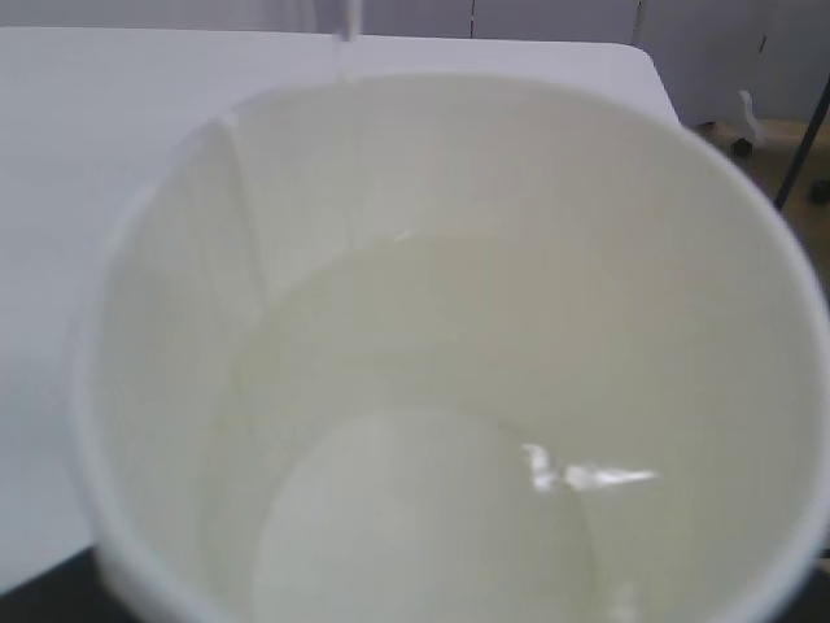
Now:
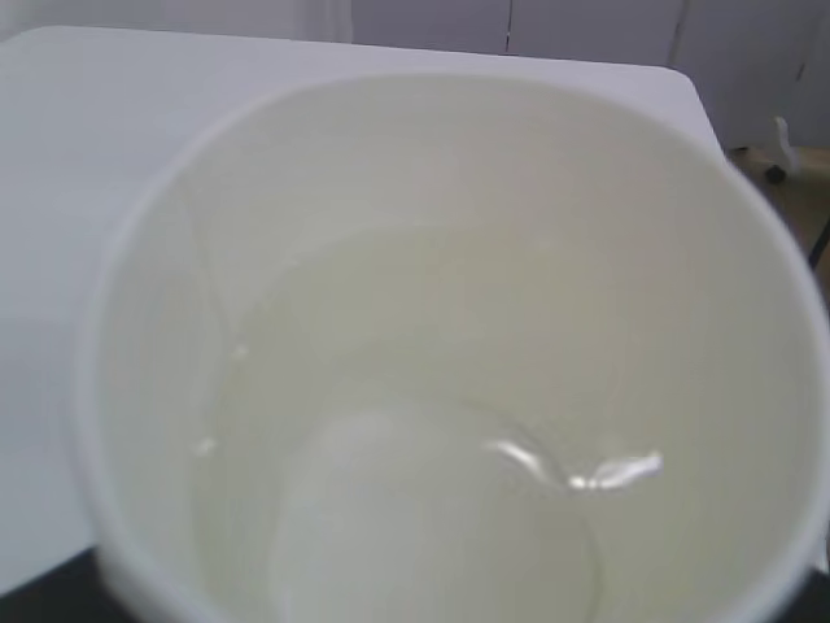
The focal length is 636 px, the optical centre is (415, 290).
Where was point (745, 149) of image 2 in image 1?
[712, 124]
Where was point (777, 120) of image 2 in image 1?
[742, 94]
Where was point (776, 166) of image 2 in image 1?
[742, 139]
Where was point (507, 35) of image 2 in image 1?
[472, 19]
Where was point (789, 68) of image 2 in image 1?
[750, 40]
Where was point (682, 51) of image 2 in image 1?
[645, 27]
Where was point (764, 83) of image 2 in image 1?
[727, 57]
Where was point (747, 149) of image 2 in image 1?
[714, 124]
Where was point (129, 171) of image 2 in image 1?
[84, 172]
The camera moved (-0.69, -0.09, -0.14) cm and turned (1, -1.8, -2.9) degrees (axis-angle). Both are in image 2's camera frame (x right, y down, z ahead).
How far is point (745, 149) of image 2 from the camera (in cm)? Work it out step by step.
Match in image 1: (712, 124)
Lens distortion: small
With the camera's turn undone = (712, 124) rotated by (-1, 1.8, 2.9) degrees = (743, 149)
Parallax in x = 743 - 745 = -2 px, too small to triangulate
Estimated depth ≈ 186.4 cm
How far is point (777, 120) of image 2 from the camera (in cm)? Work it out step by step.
Match in image 1: (742, 94)
Lens distortion: small
With the camera's turn undone = (742, 94) rotated by (-1, 1.8, 2.9) degrees = (775, 120)
Parallax in x = 775 - 777 = -2 px, too small to triangulate
Estimated depth ≈ 176.6 cm
